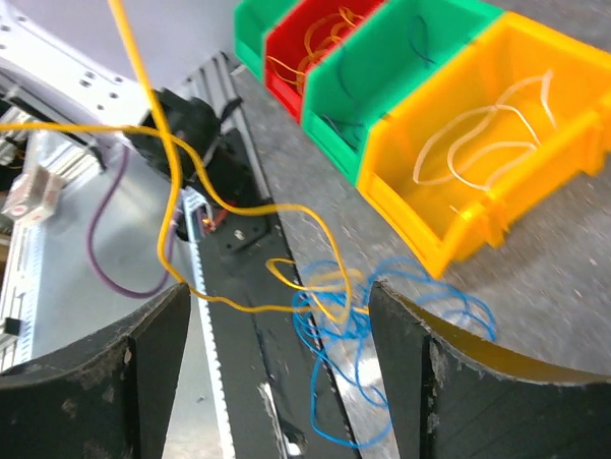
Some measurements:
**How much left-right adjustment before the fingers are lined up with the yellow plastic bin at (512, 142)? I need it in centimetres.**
Something like 20.5 centimetres to the right.

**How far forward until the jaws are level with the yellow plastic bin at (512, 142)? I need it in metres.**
Close to 0.204 metres.

